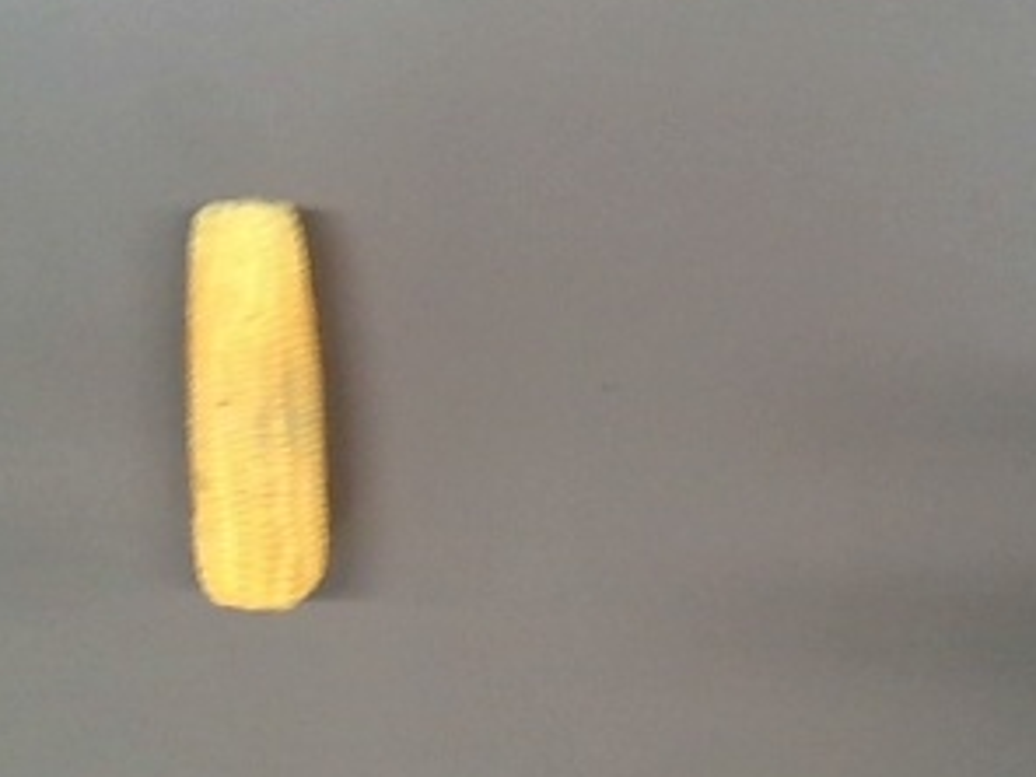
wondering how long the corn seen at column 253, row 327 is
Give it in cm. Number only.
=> 15.4
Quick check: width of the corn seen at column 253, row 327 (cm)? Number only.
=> 4.8
